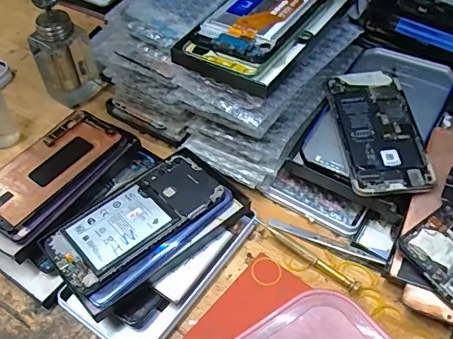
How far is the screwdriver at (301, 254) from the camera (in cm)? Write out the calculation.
Opposite edges: (255, 220), (358, 290)
Real span parallel to the image plane ~ 11.5 cm
Span in pixels = sqrt((358 - 255)**2 + (290 - 220)**2) = 125 px
Focal length ~ 440 px
Depth = focal length * real span / span in pixels = 440 * 11.5 / 125 = 40.5 cm
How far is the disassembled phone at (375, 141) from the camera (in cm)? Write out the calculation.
Opposite edges: (363, 72), (397, 194)
Real span parallel to the image plane ~ 11.7 cm
Span in pixels = sqrt((397 - 363)**2 + (194 - 72)**2) = 127 px
Depth = focal length * real span / span in pixels = 440 * 11.7 / 127 = 40.5 cm
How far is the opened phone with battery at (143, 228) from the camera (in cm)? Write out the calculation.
Opposite edges: (65, 282), (206, 171)
Real span parallel to the image plane ~ 16.1 cm
Span in pixels = sqrt((206 - 65)**2 + (282 - 171)**2) = 179 px
Depth = focal length * real span / span in pixels = 440 * 16.1 / 179 = 39.6 cm
